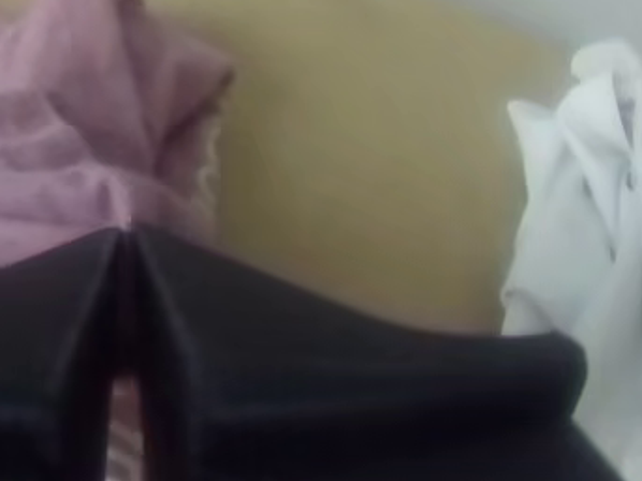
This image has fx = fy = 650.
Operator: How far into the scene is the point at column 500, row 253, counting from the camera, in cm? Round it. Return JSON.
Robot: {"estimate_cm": 26}
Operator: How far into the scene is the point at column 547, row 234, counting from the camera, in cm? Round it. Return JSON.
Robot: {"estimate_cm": 25}
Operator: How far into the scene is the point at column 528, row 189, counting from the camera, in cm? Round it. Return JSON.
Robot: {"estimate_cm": 28}
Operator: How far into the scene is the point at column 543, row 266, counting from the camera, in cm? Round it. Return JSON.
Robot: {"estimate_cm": 24}
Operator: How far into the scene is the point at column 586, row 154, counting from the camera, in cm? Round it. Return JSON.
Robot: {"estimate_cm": 28}
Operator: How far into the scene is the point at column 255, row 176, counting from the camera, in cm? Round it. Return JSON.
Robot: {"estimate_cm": 23}
